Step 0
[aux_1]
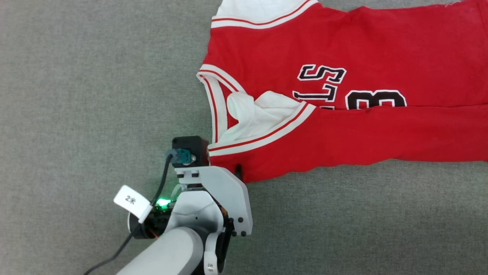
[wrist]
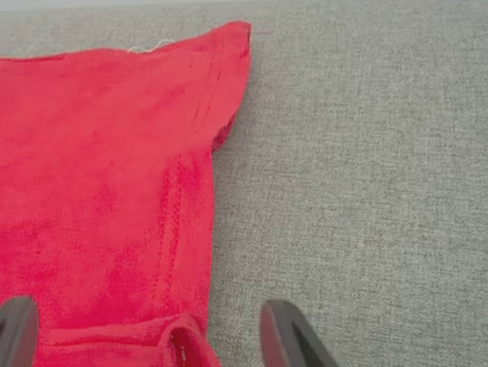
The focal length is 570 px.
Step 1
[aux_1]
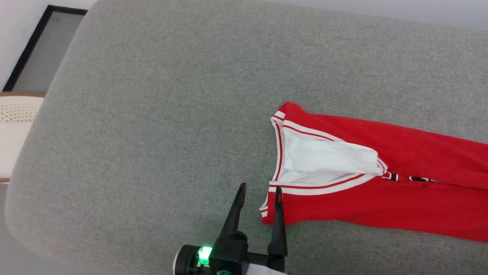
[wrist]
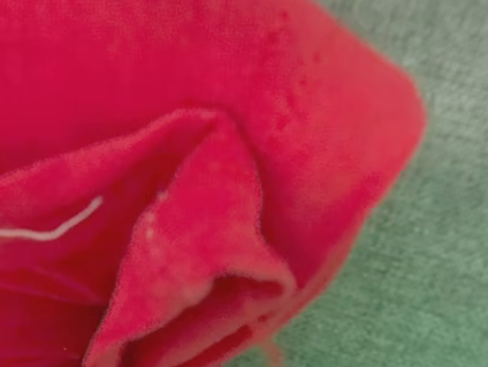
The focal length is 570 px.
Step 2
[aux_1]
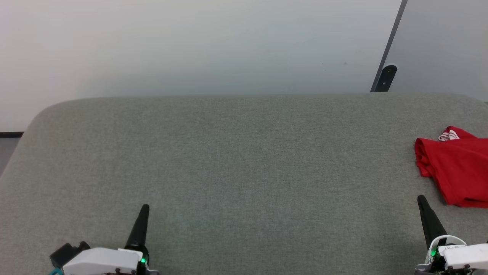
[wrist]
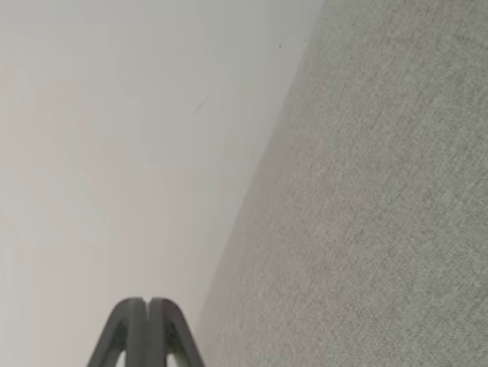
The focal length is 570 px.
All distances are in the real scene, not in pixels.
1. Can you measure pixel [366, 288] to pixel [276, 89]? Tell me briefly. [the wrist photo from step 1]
0.031 m or so.
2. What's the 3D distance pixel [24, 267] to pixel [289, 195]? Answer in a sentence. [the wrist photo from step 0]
It's about 0.107 m.
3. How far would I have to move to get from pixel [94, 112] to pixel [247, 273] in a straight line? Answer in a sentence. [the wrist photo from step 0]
They're about 0.102 m apart.
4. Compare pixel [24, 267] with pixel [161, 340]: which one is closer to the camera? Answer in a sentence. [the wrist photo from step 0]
That would be pixel [161, 340].
